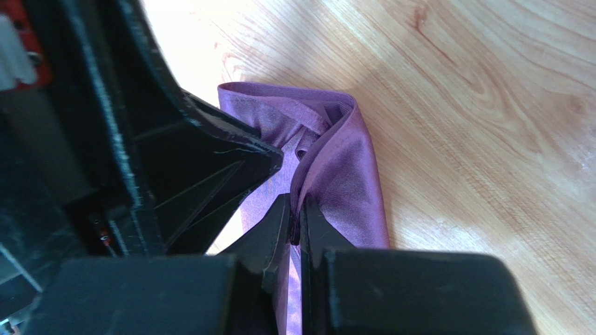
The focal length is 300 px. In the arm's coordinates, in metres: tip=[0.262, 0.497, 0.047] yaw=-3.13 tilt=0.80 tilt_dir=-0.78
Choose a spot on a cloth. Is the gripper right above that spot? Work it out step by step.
Cloth: at (309, 121)
Going straight down, the gripper lands at: (323, 182)
Offset right in the picture ~ 0.002 m
Offset up in the picture ~ 0.038 m
Picture right, in the arm's axes = (cos(yaw), sin(yaw)) = (cos(-3.13), sin(-3.13)) = (-1.000, -0.012)
Picture up, in the arm's axes = (-sin(yaw), cos(yaw)) = (0.012, -1.000)
Move = offset right * picture right + offset up * picture up = 0.002 * (-1.000, -0.012) + 0.038 * (0.012, -1.000) = (-0.002, -0.038) m
Goal = tip + move = (0.262, 0.497) + (-0.002, -0.038) = (0.260, 0.459) m
Length of the move = sqrt((-0.002)**2 + (-0.038)**2) = 0.038 m
Lined up (within 0.02 m)? 0.038 >= 0.02, so no
